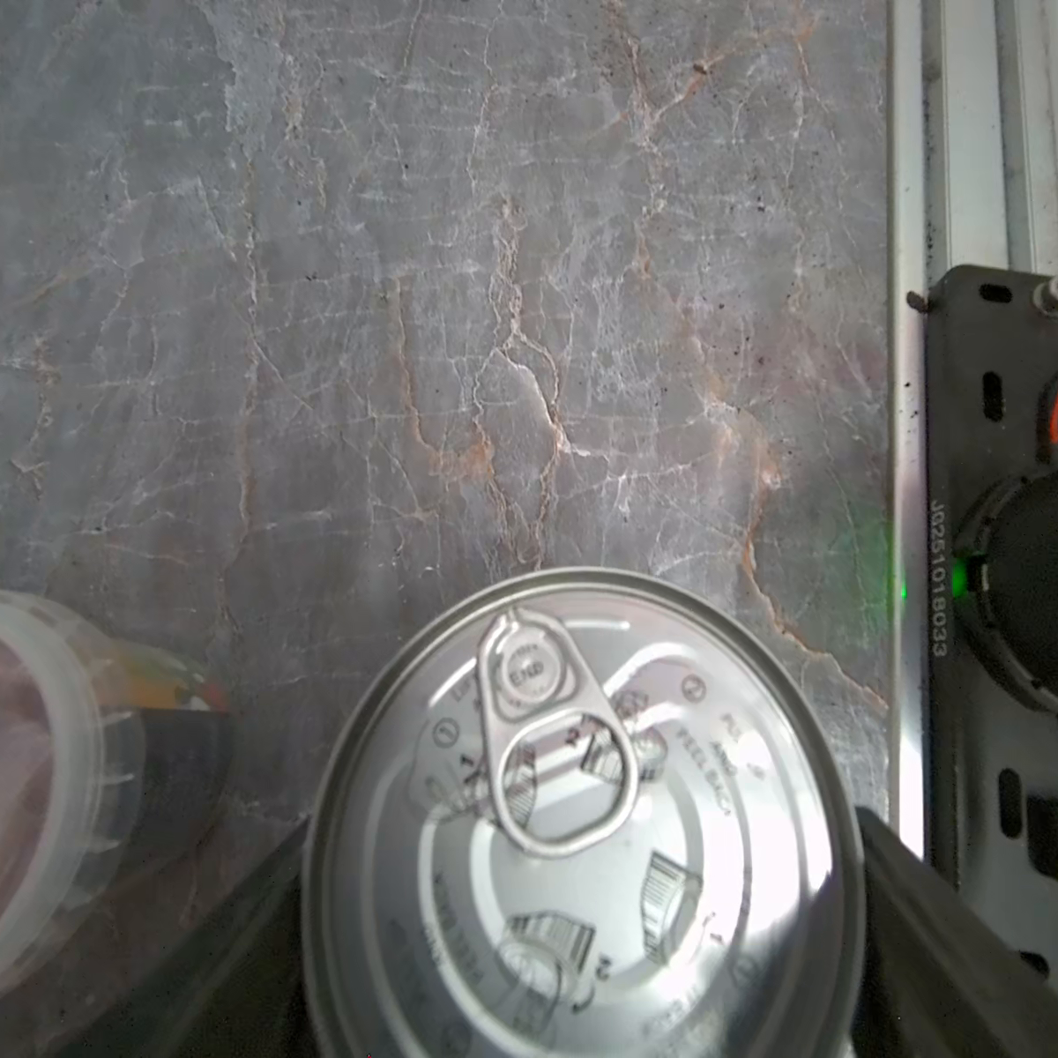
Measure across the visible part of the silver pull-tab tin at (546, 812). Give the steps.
Physical size ~ 7.1 cm
Opposite edges: (317, 812), (851, 812)
Apparent size = 851 - 317 = 534 px
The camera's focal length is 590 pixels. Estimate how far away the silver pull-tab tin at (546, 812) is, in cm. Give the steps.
Distance from the camera = focal length * physical size / apparent size = 590 * 7.1 / 534 = 7.8 cm
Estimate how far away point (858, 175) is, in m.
0.21
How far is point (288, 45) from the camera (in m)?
0.22
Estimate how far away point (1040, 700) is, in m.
0.15
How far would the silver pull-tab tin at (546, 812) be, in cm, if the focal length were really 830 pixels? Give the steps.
Distance from the camera = focal length * physical size / apparent size = 830 * 7.1 / 534 = 11.0 cm
